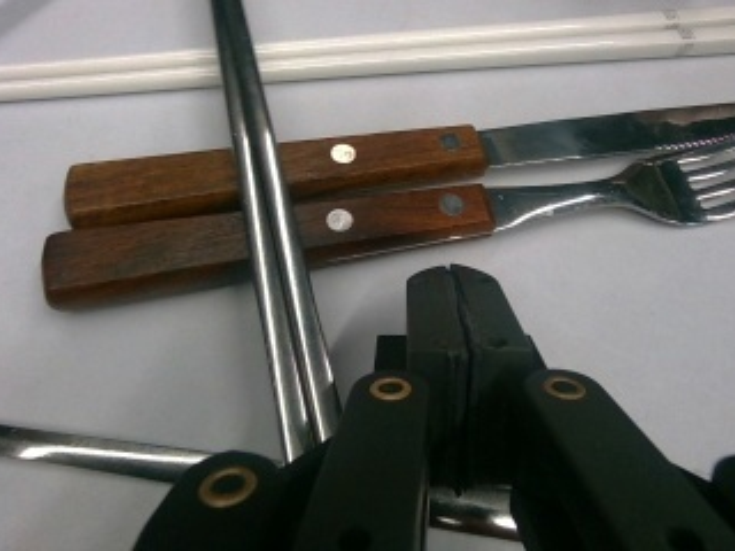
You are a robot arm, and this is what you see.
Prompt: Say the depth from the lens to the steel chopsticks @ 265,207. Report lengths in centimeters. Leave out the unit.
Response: 11.3

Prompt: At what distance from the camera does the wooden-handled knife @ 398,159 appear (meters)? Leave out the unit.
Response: 0.121

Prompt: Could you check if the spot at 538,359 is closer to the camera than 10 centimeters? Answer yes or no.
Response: Yes.

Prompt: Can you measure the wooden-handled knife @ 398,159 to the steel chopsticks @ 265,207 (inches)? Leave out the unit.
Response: 1.3

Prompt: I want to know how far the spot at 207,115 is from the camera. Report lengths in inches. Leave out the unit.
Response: 5.4

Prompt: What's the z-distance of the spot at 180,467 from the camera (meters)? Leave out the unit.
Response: 0.101

